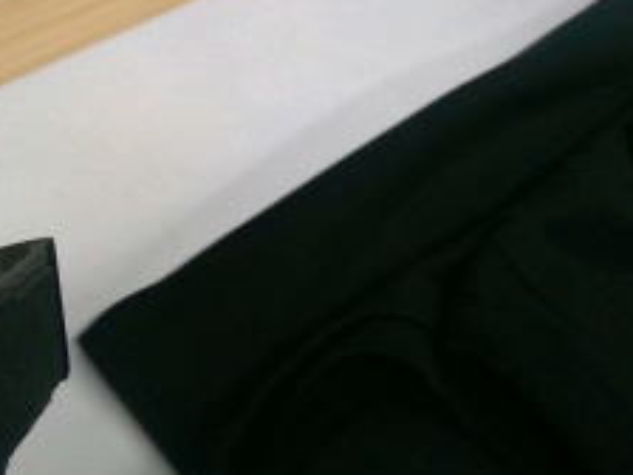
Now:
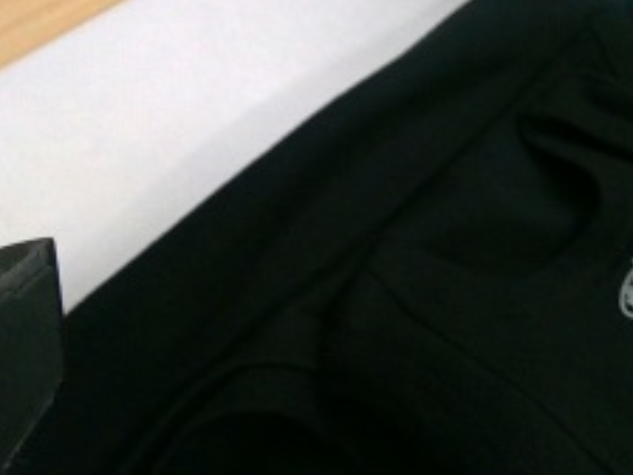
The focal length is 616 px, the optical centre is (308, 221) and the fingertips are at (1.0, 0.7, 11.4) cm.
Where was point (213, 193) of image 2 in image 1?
[336, 162]
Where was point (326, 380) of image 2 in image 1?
[444, 338]
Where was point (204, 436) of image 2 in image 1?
[332, 373]
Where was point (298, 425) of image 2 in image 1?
[414, 376]
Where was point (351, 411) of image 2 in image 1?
[466, 369]
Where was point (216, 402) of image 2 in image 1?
[347, 343]
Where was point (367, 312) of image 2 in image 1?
[489, 281]
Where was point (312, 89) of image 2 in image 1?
[427, 76]
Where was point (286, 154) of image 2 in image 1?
[405, 135]
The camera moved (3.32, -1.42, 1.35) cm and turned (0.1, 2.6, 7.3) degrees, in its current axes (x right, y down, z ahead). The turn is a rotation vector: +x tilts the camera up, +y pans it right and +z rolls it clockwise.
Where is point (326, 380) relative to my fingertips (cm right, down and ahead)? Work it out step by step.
In image 1: (444, 338)
Lens distortion: small
With the camera's turn undone = (444, 338) rotated by (-0.1, -2.6, -7.3) degrees = (429, 322)
Disparity in x = 429 − 326 = 103 px
Pixels from centre = 429 − 308 = 121 px
Depth = (focal length × move right − pixels from centre × move ahead) / disparity = (616 × 3.32 − 121 × 1.35) / 103 = (2045.12 − 163.35) / 103 = 1881.77 / 103 = 18.3 cm
Right of the camera = (x − centre x) × depth / focal length = (326 − 308) × 18.3 / 616 = 0.5 cm
Down from the camera = (y − centre y) × depth / focal length = (380 − 221) × 18.3 / 616 = 4.7 cm
Offset = (right, down, depth) − fingertips = (0.5, 4.7, 18.3) − (1.0, 0.7, 11.4) = (-0.5, 4.0, 6.9) cm
Is that point where the fingertips would close? no
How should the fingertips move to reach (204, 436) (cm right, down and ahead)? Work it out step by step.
In image 1: (332, 373)
Lens distortion: small
With the camera's turn undone = (332, 373) rotated by (-0.1, -2.6, -7.3) degrees = (323, 371)
Disparity in x = 323 − 204 = 119 px
Pixels from centre = 323 − 308 = 15 px
Depth = (focal length × move right − pixels from centre × move ahead) / disparity = (616 × 3.32 − 15 × 1.35) / 119 = (2045.12 − 20.25) / 119 = 2024.87 / 119 = 17.0 cm
Right of the camera = (x − centre x) × depth / focal length = (204 − 308) × 17.0 / 616 = -2.9 cm
Down from the camera = (y − centre y) × depth / focal length = (436 − 221) × 17.0 / 616 = 5.9 cm
Offset = (right, down, depth) − fingertips = (-2.9, 5.9, 17.0) − (1.0, 0.7, 11.4) = (-3.9, 5.2, 5.6) cm
Is that point where the fingertips would close? no
